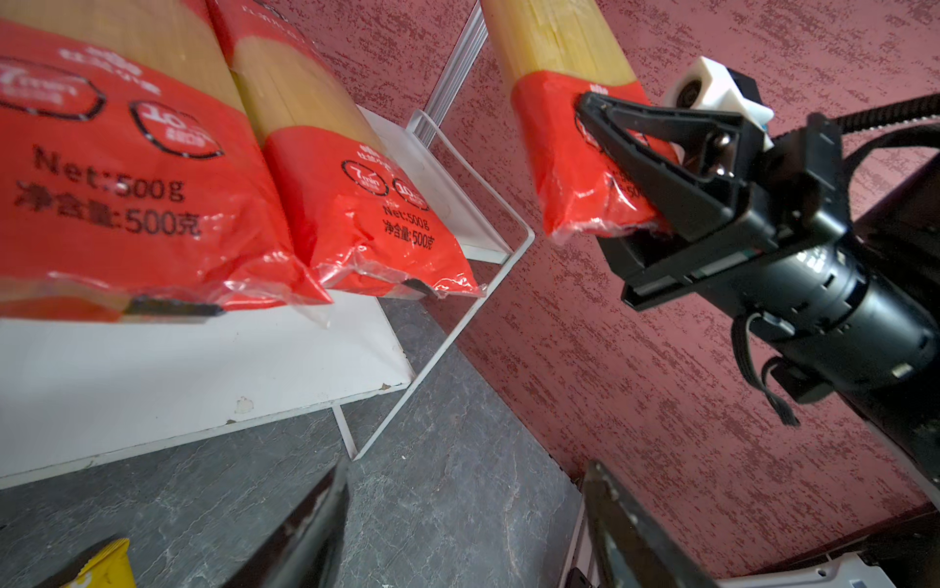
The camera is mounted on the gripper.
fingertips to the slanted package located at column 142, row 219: 101 mm.
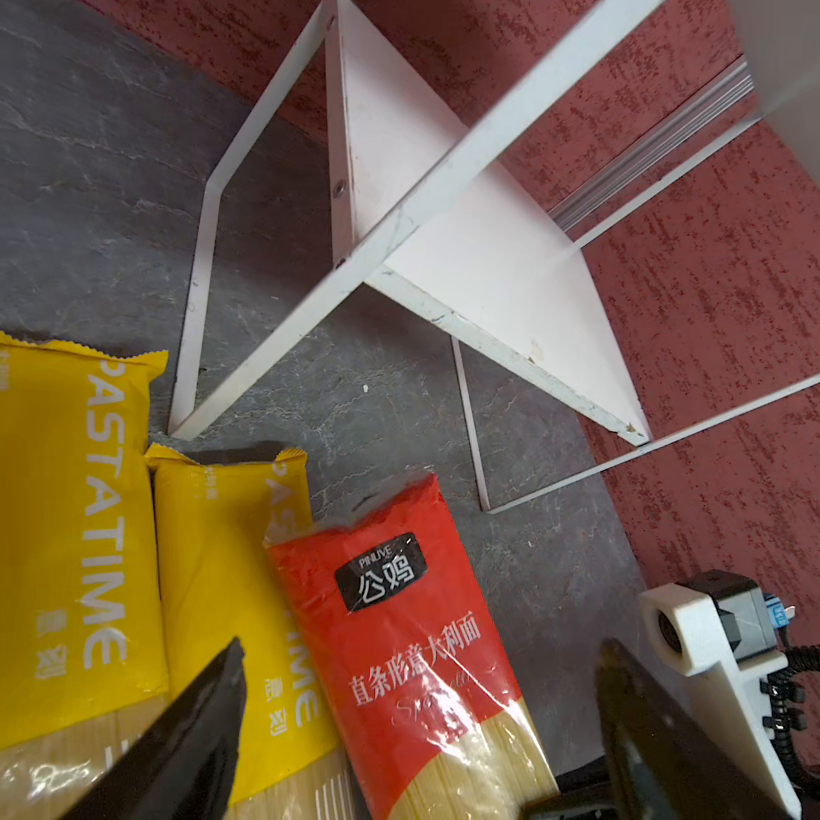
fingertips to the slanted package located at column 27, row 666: 154 mm.
